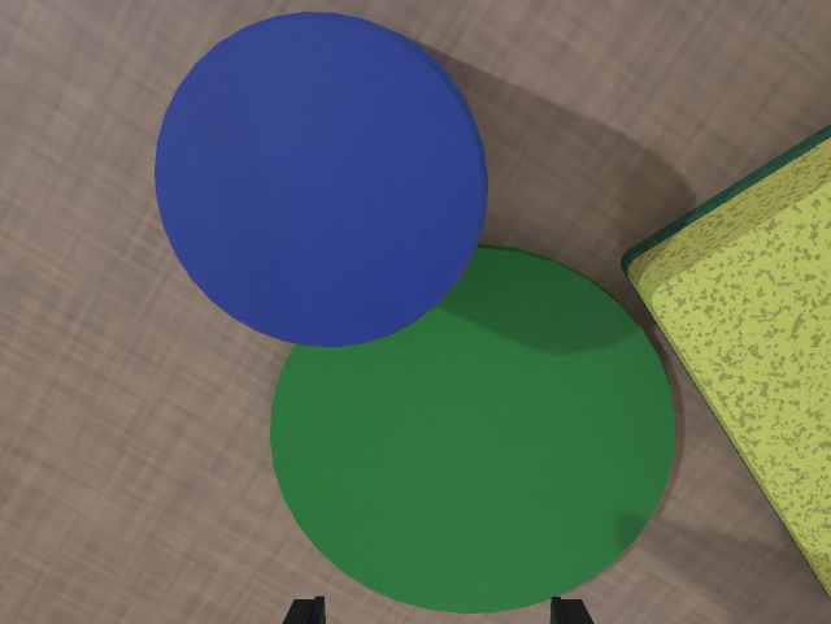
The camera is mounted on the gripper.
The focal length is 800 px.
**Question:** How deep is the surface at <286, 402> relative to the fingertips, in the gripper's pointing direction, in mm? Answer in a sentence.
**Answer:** Moving straight along its axis, the tool tip reaches the level of the surface at <286, 402> after 70 mm.

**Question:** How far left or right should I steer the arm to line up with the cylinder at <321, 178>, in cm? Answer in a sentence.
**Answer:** Centering the tool tip on the cylinder at <321, 178> calls for a sideways translation of 1.6 cm to the left.

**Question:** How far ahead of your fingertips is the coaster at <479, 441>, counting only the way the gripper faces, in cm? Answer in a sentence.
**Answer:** In the pointing direction, the distance still to close between the jaws and the coaster at <479, 441> is 7.0 cm.

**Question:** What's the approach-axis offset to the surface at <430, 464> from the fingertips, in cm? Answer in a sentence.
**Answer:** Moving straight along its axis, the tool tip reaches the level of the surface at <430, 464> after 7.0 cm.

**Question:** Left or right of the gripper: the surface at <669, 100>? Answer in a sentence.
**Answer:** The surface at <669, 100> is positioned to the gripper's right.

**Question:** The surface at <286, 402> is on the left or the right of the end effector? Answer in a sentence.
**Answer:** Relative to my fingers, the surface at <286, 402> is on my left.

